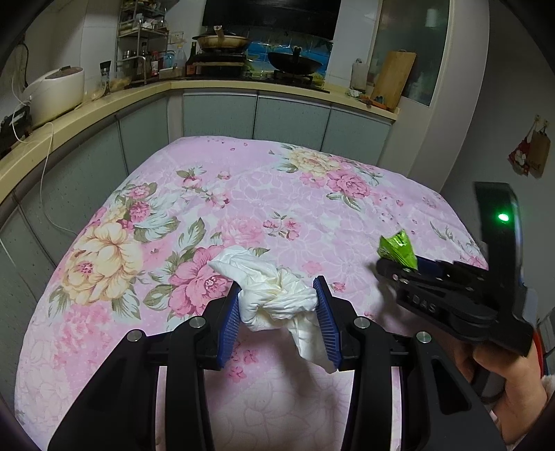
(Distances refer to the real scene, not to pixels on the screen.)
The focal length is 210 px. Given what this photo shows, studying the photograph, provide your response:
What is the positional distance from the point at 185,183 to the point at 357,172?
300mm

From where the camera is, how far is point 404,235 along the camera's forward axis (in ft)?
0.626

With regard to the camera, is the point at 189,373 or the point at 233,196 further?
the point at 233,196

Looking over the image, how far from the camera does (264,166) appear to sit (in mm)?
332

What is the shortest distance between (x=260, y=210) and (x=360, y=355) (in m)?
0.216

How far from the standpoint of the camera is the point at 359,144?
3.473 feet

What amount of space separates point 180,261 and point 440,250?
1.148ft

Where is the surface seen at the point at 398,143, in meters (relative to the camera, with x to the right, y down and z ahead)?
(0.648, -0.465, 0.949)

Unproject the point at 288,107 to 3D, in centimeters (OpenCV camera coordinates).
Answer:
(5.2, -59.1, 90.4)

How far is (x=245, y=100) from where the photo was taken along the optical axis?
0.864 metres

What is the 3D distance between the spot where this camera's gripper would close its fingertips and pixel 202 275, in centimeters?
8.4

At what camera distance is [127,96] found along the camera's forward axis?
1.462ft

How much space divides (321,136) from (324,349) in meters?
1.088

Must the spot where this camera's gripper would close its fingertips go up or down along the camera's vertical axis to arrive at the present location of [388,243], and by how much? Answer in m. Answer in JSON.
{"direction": "up", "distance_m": 0.021}

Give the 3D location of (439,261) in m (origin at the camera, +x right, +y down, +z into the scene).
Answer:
(0.175, 0.034, 0.180)

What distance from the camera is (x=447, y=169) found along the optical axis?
0.859 m

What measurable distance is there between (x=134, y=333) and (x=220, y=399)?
91 mm

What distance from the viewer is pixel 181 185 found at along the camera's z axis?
263mm

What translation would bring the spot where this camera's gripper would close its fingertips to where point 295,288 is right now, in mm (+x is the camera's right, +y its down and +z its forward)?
(10, -5, -24)

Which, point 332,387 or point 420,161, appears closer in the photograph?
point 332,387

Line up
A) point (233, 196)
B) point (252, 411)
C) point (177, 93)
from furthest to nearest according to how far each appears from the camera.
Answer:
point (177, 93) > point (233, 196) > point (252, 411)

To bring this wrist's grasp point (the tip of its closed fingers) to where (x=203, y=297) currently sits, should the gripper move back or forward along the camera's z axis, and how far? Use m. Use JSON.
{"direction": "forward", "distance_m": 0.035}

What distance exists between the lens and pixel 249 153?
0.351 meters

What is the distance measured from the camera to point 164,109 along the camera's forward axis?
0.791m

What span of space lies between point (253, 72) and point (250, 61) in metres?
0.090

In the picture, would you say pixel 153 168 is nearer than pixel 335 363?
No

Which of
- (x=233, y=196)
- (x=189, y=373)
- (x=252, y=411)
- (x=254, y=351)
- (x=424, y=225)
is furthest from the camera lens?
(x=424, y=225)
